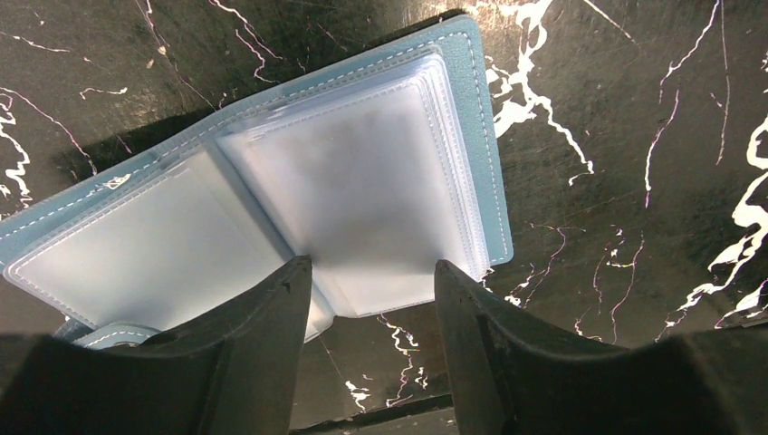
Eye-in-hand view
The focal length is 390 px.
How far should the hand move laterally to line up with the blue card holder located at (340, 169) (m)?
Left by 0.009 m.
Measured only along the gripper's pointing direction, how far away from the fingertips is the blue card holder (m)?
0.007 m.
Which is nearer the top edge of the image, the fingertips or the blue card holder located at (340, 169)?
The blue card holder located at (340, 169).
